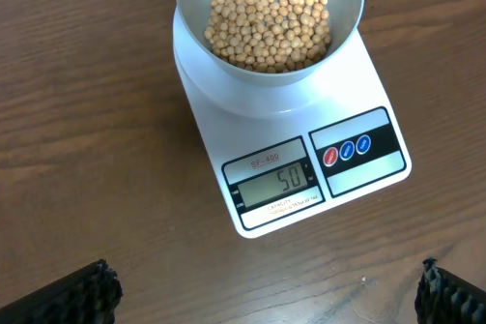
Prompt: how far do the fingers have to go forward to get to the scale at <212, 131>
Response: Approx. 164 millimetres

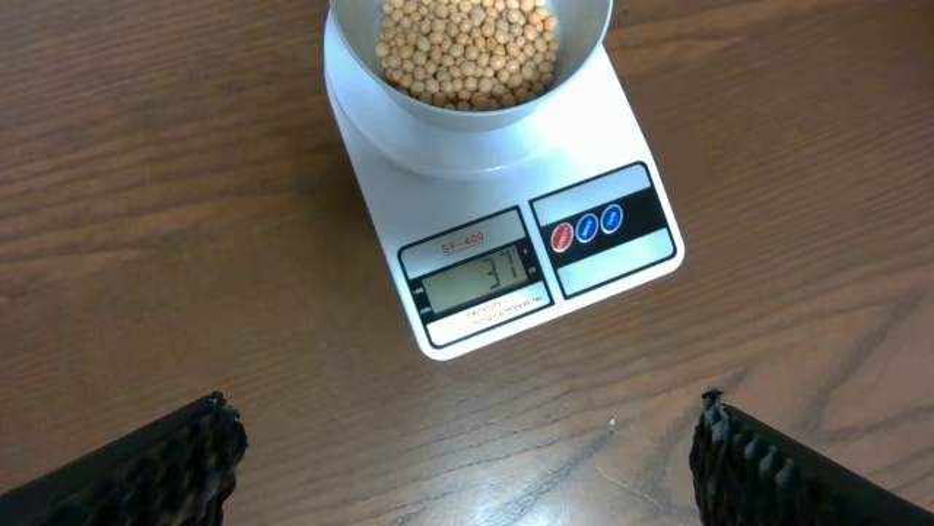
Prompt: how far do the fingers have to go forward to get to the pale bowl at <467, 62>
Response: Approx. 173 millimetres

